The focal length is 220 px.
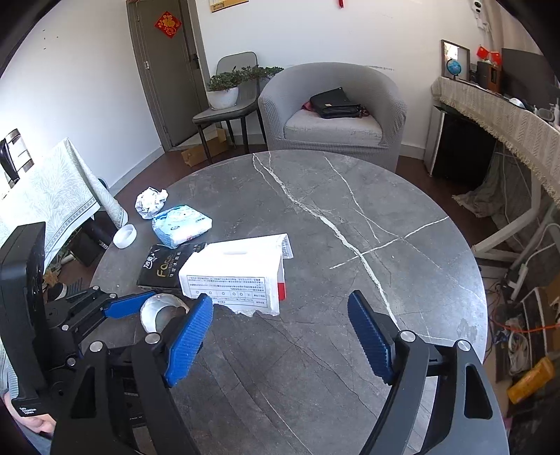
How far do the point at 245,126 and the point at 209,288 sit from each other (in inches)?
50.80

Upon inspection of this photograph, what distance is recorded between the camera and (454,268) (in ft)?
0.541

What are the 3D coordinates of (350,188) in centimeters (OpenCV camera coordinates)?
(9.5, -6.4, 27.4)

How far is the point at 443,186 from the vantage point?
1.079m

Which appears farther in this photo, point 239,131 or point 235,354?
point 239,131

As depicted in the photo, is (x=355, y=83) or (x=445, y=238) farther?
(x=355, y=83)

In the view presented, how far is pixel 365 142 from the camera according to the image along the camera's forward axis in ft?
2.882

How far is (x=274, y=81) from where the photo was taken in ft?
3.037

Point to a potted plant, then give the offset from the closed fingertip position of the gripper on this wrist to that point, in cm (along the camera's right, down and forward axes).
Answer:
(224, 91), offset (-35.3, -95.9, 98.5)

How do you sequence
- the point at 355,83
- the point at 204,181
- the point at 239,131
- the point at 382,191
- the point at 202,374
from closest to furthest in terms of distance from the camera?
the point at 202,374 → the point at 382,191 → the point at 204,181 → the point at 355,83 → the point at 239,131

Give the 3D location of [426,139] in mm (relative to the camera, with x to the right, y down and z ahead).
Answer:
(1100, -723, 1205)

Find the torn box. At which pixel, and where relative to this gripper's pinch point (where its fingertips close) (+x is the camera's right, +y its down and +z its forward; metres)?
[235, 277], offset (-0.030, -0.009, 0.009)

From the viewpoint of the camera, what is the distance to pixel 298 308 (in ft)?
0.552

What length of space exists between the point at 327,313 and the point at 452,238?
0.176 metres

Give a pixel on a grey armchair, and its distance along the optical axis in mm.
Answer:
[332,129], 893 mm

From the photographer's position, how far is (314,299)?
172mm

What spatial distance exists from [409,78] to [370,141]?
769mm

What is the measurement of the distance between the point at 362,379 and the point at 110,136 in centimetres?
232.8

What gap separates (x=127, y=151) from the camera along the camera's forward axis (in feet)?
5.344

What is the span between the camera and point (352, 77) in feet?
3.298

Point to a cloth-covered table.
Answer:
(46, 196)

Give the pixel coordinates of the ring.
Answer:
[159, 315]
